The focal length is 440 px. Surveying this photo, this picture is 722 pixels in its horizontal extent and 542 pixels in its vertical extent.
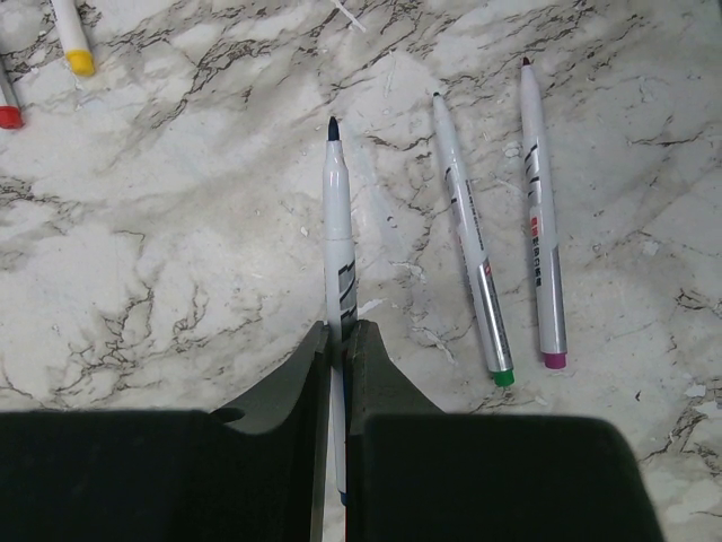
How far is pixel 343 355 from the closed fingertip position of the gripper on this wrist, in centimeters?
3.9

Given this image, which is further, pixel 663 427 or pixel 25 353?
pixel 25 353

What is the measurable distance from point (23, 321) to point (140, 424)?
24.6 centimetres

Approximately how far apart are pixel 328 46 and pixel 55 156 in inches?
5.58

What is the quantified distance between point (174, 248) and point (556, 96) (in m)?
0.186

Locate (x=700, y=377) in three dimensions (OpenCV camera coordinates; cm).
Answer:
(14.8, 4.5, 19.3)

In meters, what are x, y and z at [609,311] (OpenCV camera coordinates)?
(0.108, 0.015, 0.194)

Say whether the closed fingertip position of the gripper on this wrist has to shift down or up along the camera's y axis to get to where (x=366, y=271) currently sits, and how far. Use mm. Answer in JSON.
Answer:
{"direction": "up", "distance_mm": 21}

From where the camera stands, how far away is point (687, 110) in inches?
7.18

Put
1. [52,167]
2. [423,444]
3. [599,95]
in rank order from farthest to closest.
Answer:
[52,167], [599,95], [423,444]

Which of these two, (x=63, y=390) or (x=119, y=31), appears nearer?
(x=119, y=31)

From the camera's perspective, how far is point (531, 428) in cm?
3.4

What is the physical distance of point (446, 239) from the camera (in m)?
0.198

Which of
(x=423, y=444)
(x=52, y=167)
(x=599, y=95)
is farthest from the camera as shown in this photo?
(x=52, y=167)

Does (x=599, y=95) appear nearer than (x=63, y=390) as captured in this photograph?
Yes

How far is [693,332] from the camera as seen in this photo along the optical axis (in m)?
0.192

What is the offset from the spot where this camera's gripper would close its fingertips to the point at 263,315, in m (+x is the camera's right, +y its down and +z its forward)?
(-0.041, 0.000, 0.061)

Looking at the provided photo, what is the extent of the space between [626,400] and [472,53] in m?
0.168

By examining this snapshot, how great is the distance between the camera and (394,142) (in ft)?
0.642

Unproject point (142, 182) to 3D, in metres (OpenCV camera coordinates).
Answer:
(-0.106, -0.045, 0.209)

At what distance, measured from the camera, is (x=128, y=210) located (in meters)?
0.211

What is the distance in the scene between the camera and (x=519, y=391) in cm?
20.2

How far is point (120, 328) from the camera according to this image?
218 millimetres

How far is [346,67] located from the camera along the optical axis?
0.194 meters

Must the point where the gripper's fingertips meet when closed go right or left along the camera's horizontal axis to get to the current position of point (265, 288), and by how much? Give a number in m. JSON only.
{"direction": "left", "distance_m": 0.040}

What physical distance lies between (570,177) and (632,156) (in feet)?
0.088

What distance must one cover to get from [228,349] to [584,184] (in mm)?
179
